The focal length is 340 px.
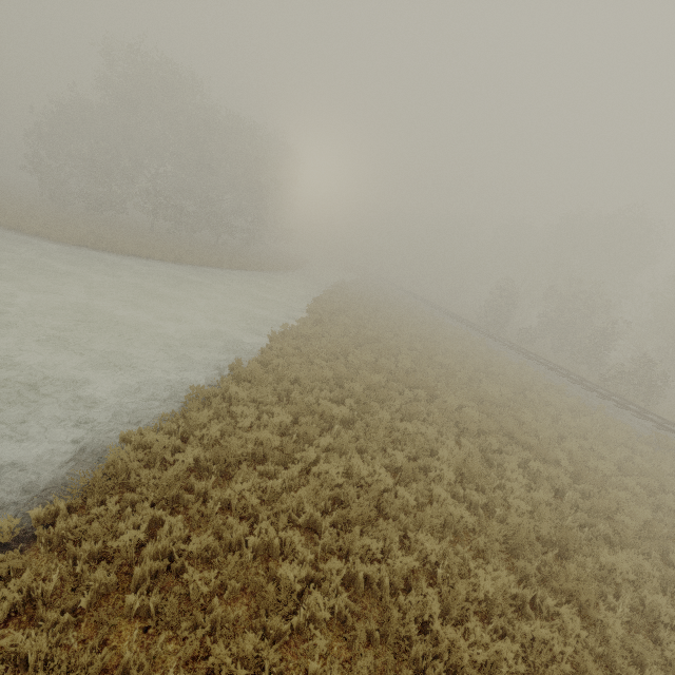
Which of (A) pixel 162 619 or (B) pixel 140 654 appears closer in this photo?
(B) pixel 140 654

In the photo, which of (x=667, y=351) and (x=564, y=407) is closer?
(x=564, y=407)

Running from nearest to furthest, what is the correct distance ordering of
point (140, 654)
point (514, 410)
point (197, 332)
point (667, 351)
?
1. point (140, 654)
2. point (514, 410)
3. point (197, 332)
4. point (667, 351)

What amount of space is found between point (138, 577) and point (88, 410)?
4831 mm

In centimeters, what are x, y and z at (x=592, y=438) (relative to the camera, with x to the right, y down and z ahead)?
(1014, 401, 1343)

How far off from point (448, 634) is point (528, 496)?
5459mm

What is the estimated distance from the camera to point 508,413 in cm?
1324

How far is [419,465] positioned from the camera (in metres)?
8.56

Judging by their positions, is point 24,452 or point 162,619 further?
point 24,452

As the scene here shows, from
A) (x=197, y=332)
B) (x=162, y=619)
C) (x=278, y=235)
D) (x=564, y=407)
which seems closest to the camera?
(x=162, y=619)

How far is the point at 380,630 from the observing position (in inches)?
181

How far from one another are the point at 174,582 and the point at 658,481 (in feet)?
47.4

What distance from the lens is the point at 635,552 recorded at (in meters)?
7.31

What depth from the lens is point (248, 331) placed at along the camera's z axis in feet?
52.4

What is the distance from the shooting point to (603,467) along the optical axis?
34.0 ft

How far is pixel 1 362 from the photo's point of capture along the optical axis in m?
8.80

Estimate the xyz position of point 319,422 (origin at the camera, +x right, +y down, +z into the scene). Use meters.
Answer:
(-0.49, 2.25, 8.95)

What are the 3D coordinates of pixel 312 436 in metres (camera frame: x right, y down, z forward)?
(-0.60, 2.39, 8.16)

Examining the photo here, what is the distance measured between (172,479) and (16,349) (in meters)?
7.74

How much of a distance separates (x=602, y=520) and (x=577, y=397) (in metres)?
11.8

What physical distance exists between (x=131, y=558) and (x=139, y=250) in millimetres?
25142
